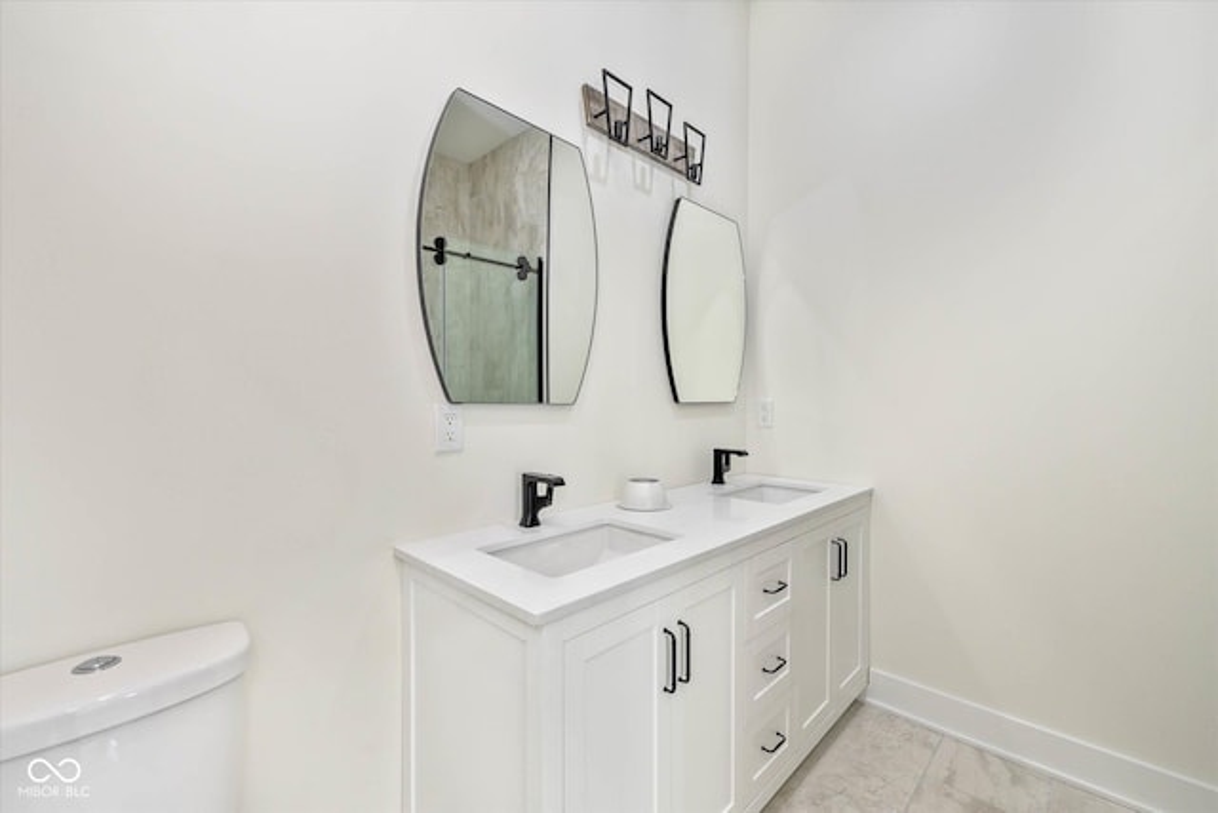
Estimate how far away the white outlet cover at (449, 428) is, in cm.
136.2
